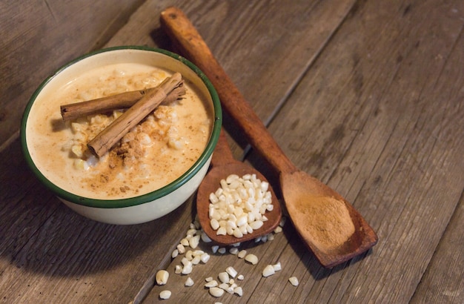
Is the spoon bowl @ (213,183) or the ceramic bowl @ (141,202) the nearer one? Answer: The ceramic bowl
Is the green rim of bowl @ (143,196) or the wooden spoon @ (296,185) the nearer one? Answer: The green rim of bowl
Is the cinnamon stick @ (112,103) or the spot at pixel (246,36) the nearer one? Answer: The cinnamon stick @ (112,103)
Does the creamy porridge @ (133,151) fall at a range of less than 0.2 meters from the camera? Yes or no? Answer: No
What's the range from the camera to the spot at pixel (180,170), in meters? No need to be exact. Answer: 0.49 meters
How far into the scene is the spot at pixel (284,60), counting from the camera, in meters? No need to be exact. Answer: 0.63 meters
